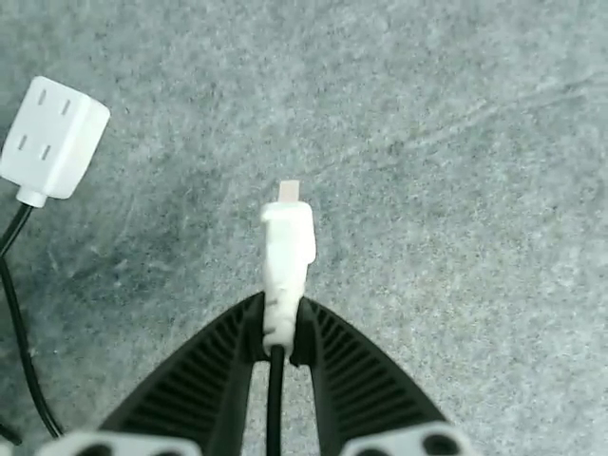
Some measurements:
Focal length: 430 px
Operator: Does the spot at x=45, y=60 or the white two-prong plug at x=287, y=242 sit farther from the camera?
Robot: the spot at x=45, y=60
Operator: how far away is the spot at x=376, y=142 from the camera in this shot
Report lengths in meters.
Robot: 0.208 m
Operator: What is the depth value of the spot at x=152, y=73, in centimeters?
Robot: 20.9 cm
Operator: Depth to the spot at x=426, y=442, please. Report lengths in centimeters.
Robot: 7.6 cm
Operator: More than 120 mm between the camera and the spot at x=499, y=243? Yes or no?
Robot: yes
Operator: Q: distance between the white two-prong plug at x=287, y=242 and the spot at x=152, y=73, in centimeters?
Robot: 13.4 cm
